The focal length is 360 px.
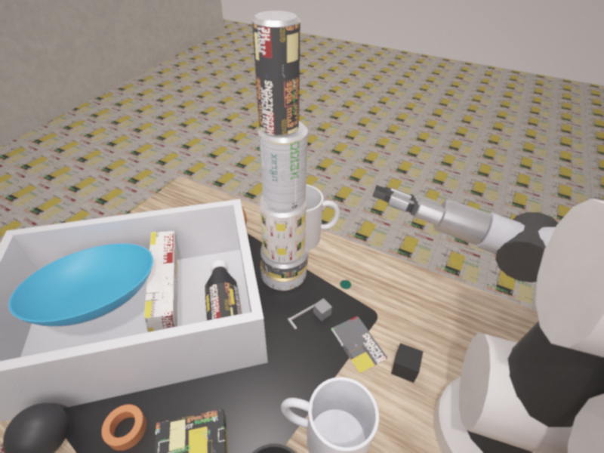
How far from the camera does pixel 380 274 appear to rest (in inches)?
27.46

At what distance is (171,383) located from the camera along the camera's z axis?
536 mm

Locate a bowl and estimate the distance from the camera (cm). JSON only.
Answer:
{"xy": [82, 285], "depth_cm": 58.1}

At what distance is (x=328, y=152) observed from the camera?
2.684 meters

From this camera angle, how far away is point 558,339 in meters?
0.259

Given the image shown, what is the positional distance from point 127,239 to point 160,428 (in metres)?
0.326

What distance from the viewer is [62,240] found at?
2.027 ft

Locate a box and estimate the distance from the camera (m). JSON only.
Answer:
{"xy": [162, 284], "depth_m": 0.553}

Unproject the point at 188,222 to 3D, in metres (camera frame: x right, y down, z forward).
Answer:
(-0.205, -0.007, 0.657)

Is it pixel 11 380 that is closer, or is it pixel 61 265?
pixel 11 380

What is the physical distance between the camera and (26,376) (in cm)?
44.2

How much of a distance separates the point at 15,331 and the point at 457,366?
681 mm

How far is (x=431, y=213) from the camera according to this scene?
1.757 feet

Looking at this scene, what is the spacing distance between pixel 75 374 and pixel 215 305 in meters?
0.198

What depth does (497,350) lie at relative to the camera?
1.272 ft

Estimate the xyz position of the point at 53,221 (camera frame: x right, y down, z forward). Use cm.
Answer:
(-142.2, -2.8, 208.4)

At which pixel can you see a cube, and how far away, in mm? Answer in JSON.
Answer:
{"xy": [322, 309], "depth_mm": 609}

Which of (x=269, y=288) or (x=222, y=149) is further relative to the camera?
(x=222, y=149)

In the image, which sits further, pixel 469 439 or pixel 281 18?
pixel 469 439

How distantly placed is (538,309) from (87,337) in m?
0.620

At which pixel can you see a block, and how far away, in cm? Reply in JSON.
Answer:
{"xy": [407, 362], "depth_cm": 53.0}
